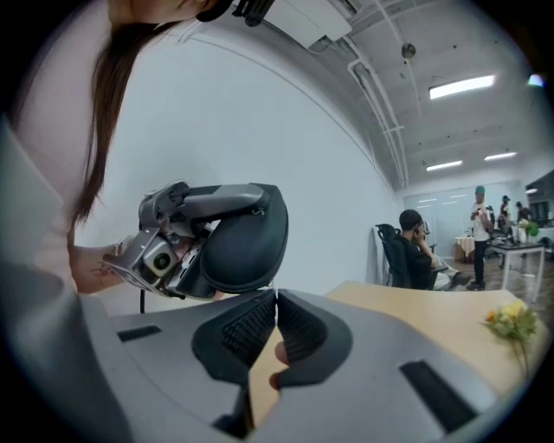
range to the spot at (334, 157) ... 34.2 inches
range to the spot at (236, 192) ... 4.5 inches
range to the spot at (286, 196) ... 21.5 inches
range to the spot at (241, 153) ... 17.0 inches
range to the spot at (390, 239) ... 43.2 inches
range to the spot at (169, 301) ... 10.2 inches
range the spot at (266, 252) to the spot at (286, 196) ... 18.4 inches
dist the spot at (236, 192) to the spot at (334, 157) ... 39.4 inches
